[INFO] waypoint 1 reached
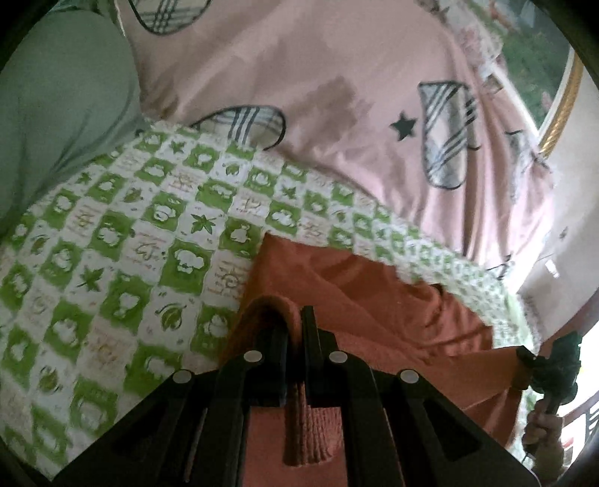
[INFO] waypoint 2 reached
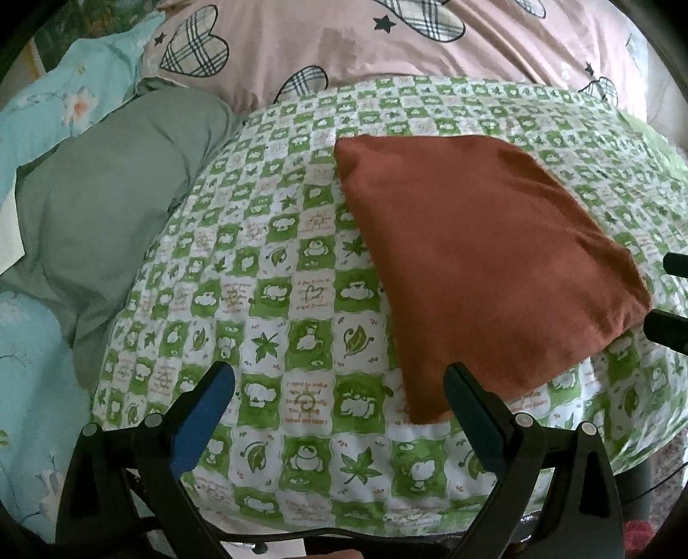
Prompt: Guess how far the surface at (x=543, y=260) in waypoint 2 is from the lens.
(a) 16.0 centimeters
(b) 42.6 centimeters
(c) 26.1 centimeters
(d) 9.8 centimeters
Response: a

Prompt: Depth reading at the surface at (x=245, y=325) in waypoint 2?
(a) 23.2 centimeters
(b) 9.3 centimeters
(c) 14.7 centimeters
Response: a

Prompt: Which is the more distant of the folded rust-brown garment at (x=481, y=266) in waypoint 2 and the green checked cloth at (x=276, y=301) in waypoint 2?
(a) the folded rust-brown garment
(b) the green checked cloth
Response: b

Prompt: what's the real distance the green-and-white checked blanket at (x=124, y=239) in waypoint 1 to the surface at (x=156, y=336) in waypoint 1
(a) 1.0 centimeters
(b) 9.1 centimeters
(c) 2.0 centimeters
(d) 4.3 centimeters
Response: b

